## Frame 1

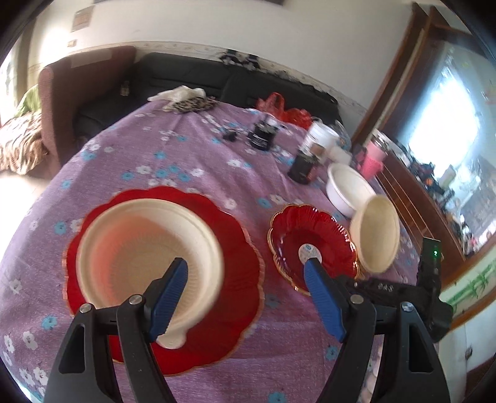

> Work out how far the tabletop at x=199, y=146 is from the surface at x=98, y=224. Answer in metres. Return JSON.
{"value_m": 0.288}
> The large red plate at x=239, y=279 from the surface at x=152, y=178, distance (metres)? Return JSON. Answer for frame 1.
{"value_m": 0.222}
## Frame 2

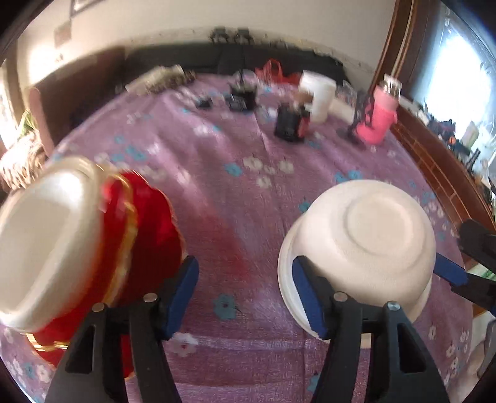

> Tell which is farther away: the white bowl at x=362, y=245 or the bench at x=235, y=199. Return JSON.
{"value": "bench"}
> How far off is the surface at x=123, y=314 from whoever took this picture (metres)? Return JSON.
{"value_m": 0.064}
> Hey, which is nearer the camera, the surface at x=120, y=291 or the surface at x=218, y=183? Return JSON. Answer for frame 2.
{"value": "surface at x=120, y=291"}
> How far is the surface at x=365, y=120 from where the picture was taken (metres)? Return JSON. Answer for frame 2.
{"value_m": 0.333}
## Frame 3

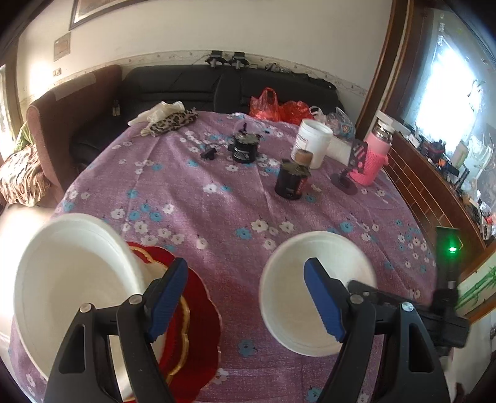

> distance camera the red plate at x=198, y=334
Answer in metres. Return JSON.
{"value_m": 0.146}
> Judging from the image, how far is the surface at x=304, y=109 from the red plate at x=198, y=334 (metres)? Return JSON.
{"value_m": 1.228}
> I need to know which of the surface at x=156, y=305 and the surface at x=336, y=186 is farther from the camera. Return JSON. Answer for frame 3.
{"value": "surface at x=336, y=186"}
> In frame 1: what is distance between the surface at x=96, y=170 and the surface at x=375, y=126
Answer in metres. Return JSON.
{"value_m": 1.952}
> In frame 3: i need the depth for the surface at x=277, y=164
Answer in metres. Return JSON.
{"value_m": 0.436}
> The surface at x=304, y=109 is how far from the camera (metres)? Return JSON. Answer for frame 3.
{"value_m": 1.036}
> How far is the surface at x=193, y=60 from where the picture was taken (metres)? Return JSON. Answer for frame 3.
{"value_m": 1.177}
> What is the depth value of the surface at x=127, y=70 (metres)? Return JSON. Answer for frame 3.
{"value_m": 1.125}
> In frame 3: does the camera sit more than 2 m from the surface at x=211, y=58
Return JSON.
{"value": false}
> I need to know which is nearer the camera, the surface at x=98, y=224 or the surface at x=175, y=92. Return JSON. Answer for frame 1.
{"value": "surface at x=98, y=224"}
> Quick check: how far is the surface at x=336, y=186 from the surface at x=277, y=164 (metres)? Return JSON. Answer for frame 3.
{"value_m": 0.159}
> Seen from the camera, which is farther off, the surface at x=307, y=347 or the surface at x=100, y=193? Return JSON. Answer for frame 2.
{"value": "surface at x=307, y=347"}
